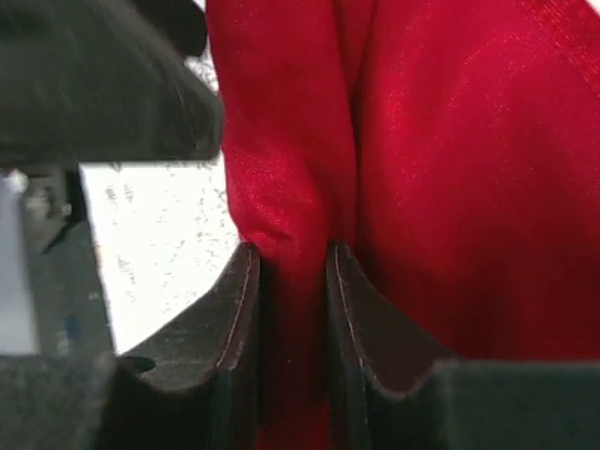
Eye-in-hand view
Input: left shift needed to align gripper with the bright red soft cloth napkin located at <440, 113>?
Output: no
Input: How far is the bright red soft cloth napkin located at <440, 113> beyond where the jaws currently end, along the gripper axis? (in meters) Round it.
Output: about 0.01 metres
